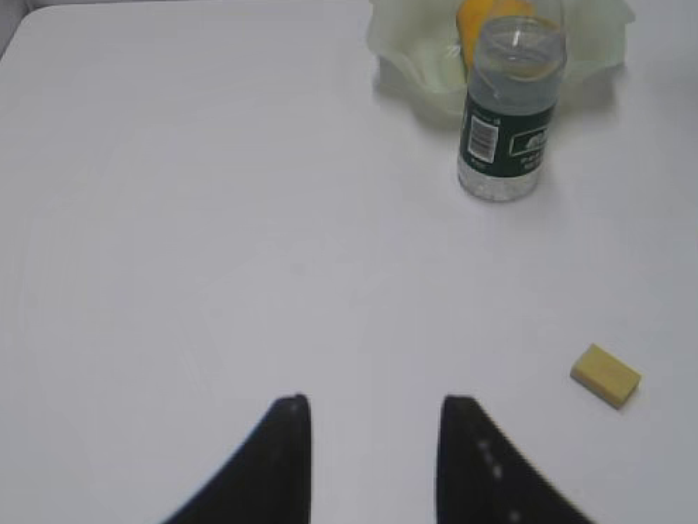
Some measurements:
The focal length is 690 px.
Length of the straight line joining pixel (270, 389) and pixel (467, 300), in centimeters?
13.4 cm.
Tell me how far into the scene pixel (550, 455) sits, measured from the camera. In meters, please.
0.366 m.
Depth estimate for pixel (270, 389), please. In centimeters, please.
39.9 cm.
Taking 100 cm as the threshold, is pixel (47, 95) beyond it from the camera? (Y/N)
N.
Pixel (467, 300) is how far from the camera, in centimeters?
43.5 cm.
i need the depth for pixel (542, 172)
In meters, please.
0.509 m.
